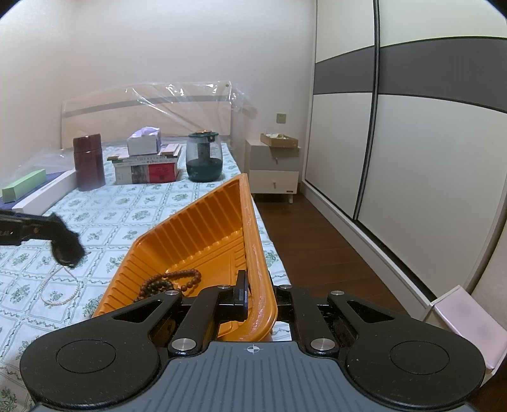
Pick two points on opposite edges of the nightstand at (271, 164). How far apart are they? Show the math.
Physical span ~ 37.7 cm
Endpoints: (265, 193), (275, 147)
Span in pixels = sqrt((275 - 265)**2 + (193 - 147)**2) = 47 px
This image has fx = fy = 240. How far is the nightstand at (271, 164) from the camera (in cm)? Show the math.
Distance = focal length * physical span / span in pixels = 240 * 37.7 / 47 = 192.5 cm
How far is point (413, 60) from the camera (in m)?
0.765
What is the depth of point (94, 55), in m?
1.393
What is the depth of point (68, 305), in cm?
25.2
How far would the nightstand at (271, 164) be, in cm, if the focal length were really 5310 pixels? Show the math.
Distance = focal length * physical span / span in pixels = 5310 * 37.7 / 47 = 4259.3 cm
